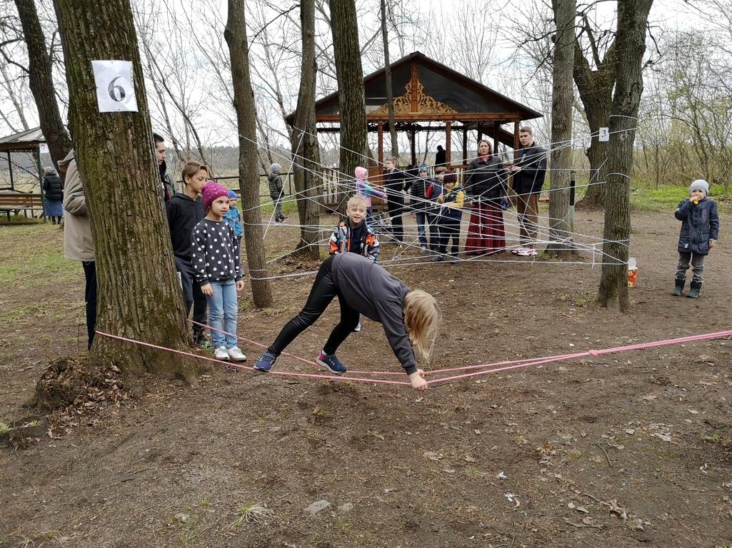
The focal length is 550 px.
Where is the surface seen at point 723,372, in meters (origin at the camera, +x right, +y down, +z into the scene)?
(2.58, 0.71, 3.95)

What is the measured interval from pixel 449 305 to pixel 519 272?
1639 millimetres

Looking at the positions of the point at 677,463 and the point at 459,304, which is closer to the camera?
the point at 677,463

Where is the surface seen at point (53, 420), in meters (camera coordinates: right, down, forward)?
(-1.83, 0.86, 3.21)

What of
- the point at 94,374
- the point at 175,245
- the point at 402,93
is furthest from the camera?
the point at 402,93

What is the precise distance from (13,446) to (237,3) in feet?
14.5

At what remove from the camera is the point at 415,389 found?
12.8ft

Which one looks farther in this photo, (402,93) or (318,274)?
(402,93)

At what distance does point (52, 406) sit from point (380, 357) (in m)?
2.41

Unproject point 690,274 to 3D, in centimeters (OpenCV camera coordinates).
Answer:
(425, 0, 718)

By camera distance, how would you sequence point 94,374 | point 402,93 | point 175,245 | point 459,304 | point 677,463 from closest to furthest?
point 677,463
point 94,374
point 175,245
point 459,304
point 402,93

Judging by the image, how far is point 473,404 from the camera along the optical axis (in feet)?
12.0

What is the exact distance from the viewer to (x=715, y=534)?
92.8 inches

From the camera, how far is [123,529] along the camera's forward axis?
2389 mm

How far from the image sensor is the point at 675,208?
48.8 feet

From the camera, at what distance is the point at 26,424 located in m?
3.21

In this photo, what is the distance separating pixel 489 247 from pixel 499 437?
4.80m

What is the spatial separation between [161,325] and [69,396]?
2.20 ft

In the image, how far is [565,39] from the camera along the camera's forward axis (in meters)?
7.43

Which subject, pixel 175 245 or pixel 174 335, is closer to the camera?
pixel 174 335

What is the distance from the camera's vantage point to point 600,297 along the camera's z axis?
5566 millimetres

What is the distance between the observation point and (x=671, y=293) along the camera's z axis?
613 cm

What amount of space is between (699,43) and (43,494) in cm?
2092
